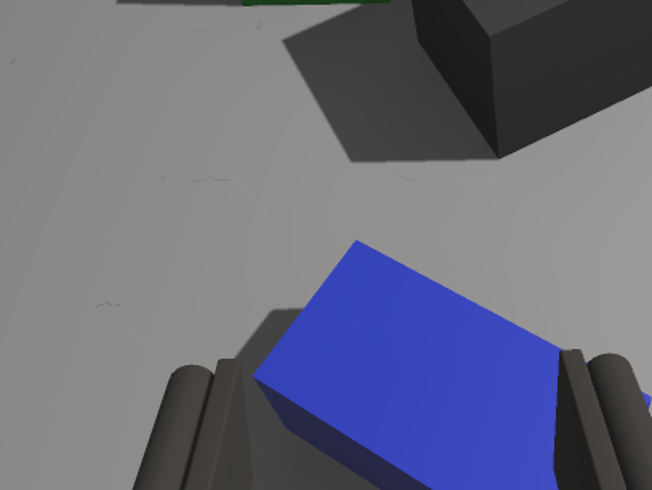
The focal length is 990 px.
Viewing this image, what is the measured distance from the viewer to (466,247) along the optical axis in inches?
9.06

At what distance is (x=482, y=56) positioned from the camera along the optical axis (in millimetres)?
213

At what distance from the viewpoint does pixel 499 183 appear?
23.7 centimetres

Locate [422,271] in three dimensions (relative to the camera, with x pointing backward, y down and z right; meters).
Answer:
(-0.229, 0.006, 0.022)

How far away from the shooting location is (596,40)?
218 mm

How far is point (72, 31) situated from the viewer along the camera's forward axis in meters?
0.290

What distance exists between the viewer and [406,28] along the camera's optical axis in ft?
0.878

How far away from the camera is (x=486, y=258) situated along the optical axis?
0.228m

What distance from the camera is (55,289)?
0.246 m

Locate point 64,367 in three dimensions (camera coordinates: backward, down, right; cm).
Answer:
(-23.5, 2.8, -6.0)

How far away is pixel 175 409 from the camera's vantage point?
100mm
